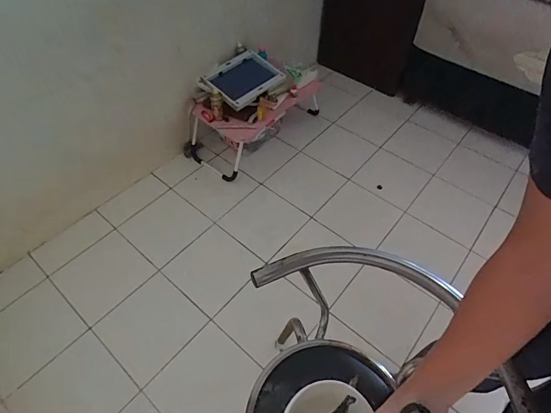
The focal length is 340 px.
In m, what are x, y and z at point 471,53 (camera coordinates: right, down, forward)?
(0.998, -0.780, 1.738)

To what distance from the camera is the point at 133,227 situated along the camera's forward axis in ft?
5.194

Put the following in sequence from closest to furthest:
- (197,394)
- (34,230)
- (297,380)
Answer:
(297,380), (197,394), (34,230)

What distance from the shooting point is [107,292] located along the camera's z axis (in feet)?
4.841

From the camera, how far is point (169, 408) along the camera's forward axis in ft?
3.712

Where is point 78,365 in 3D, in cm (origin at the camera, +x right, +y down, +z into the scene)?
(-72.6, 58.7, 128.3)

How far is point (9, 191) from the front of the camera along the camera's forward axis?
133.6 centimetres

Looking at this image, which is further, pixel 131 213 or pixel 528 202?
pixel 131 213

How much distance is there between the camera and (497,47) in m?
1.710

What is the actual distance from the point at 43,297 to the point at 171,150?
2.927ft

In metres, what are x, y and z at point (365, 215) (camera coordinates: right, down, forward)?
(0.424, 0.043, 1.626)

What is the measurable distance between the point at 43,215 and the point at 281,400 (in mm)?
1326

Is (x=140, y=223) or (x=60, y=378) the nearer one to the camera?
(x=60, y=378)

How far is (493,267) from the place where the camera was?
0.375m

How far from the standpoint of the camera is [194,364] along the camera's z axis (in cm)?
122.3

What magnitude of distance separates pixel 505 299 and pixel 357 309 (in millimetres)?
1367

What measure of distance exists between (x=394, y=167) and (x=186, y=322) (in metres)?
1.308

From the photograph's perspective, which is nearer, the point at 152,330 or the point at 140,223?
the point at 152,330

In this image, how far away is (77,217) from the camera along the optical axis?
1596 mm

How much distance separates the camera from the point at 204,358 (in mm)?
1238

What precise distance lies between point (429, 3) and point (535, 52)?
22.61 inches

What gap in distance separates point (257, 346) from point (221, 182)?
2.676ft

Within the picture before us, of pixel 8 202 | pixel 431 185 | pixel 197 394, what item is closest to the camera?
pixel 197 394
